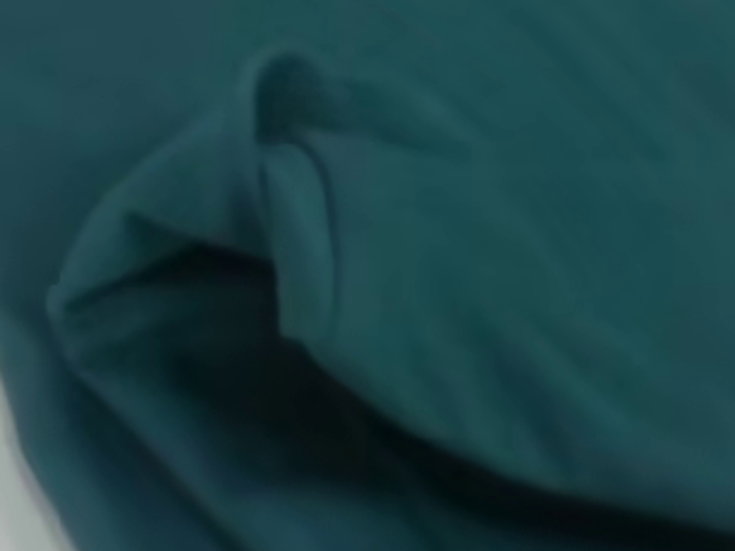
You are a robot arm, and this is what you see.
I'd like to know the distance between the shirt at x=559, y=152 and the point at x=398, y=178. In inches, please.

about 1.7 inches

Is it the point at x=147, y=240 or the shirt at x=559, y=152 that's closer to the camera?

the point at x=147, y=240

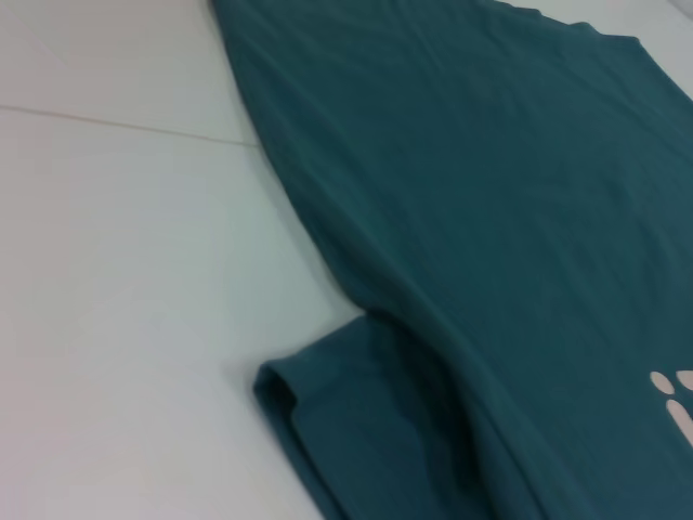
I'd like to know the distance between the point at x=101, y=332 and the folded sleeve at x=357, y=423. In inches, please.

about 3.9 inches

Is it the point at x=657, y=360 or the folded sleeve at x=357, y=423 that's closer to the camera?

the folded sleeve at x=357, y=423

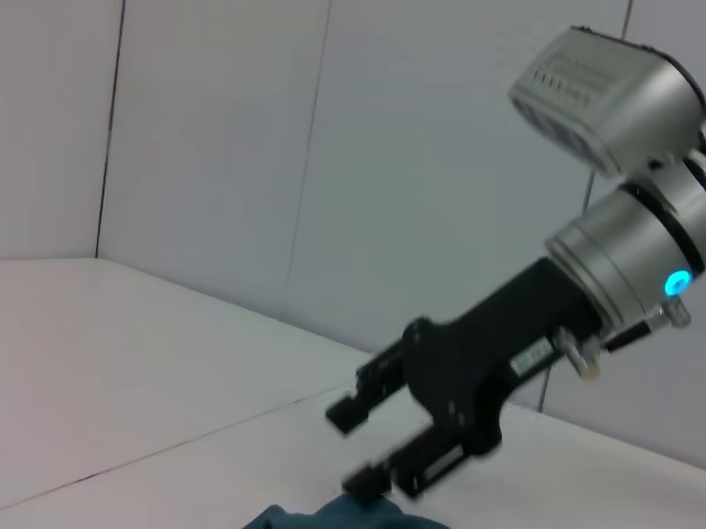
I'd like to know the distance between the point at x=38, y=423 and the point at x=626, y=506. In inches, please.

about 19.4 inches

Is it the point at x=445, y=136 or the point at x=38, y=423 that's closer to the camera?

the point at x=38, y=423

